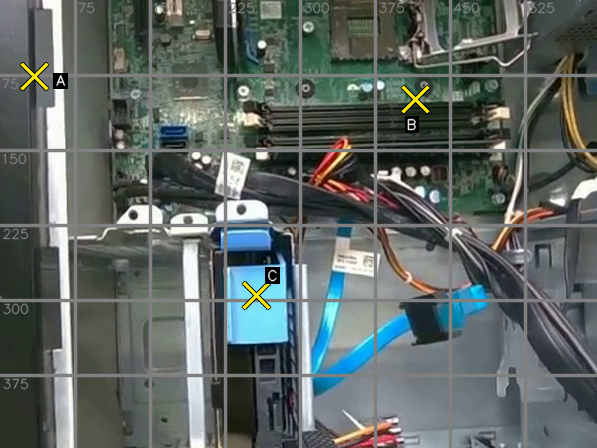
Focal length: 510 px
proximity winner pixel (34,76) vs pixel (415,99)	pixel (34,76)
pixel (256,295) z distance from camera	6.7 inches
